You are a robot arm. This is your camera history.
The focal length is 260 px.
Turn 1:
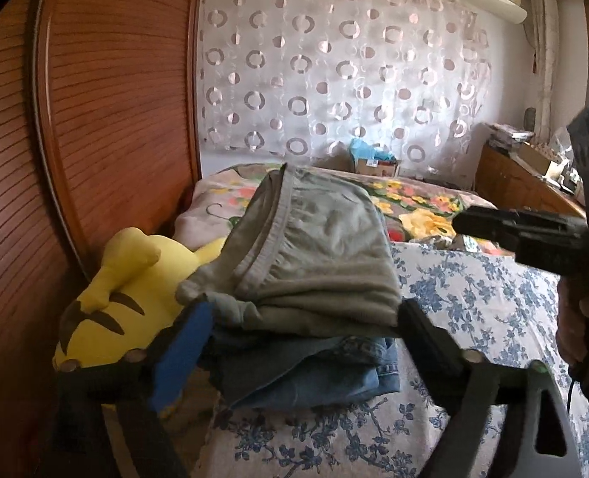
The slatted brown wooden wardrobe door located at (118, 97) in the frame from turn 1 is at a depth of forty-eight centimetres.
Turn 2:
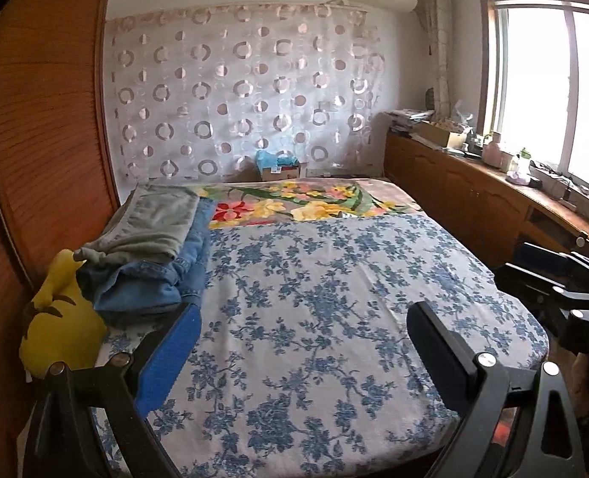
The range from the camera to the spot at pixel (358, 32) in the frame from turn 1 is one hundred thirty-five centimetres.
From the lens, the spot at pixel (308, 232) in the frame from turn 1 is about twenty-three centimetres away.
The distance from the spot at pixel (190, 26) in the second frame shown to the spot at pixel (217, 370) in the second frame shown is two hundred eighteen centimetres.
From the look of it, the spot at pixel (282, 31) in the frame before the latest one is one hundred forty centimetres from the camera.
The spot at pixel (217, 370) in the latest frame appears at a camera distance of twenty-six centimetres.
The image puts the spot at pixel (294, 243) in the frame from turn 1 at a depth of twenty-two centimetres.
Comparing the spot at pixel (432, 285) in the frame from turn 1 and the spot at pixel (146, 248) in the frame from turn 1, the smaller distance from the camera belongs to the spot at pixel (432, 285) in the frame from turn 1.
